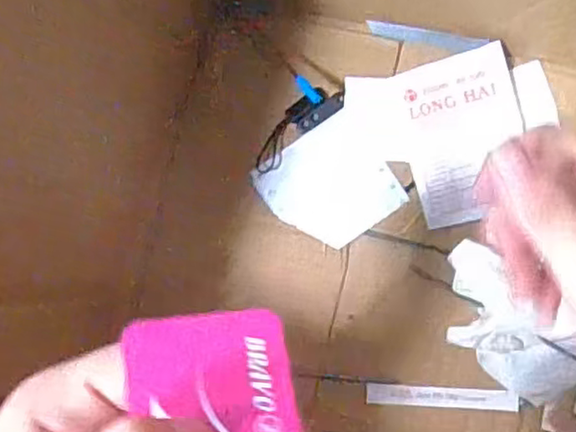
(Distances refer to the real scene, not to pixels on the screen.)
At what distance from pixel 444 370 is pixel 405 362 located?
0.93 inches

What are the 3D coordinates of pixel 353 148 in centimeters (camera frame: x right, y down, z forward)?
(4.1, -4.2, 41.5)

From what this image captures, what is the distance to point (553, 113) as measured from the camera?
0.393 meters

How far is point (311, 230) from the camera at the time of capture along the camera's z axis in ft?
1.367

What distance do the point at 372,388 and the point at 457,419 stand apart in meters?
0.055

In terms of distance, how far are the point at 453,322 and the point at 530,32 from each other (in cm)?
17.8

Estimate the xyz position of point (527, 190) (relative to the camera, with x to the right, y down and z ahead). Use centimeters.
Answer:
(7.2, -0.8, 19.7)

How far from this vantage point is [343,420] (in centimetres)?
40.2

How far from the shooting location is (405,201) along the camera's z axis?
40.9 cm

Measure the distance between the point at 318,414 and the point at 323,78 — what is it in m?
0.207

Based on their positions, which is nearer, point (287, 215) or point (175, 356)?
point (175, 356)

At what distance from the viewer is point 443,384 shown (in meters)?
0.397

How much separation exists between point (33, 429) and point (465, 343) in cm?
27.1

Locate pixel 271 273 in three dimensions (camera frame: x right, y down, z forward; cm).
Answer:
(-1.0, 3.6, 41.4)

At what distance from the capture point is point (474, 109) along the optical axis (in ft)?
1.294

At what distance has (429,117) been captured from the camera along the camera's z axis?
40.3 centimetres

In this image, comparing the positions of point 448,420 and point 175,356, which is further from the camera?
point 448,420

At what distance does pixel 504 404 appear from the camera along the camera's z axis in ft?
1.282

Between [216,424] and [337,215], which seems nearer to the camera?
[216,424]

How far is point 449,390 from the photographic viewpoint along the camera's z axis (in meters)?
0.397

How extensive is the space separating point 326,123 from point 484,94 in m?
0.097
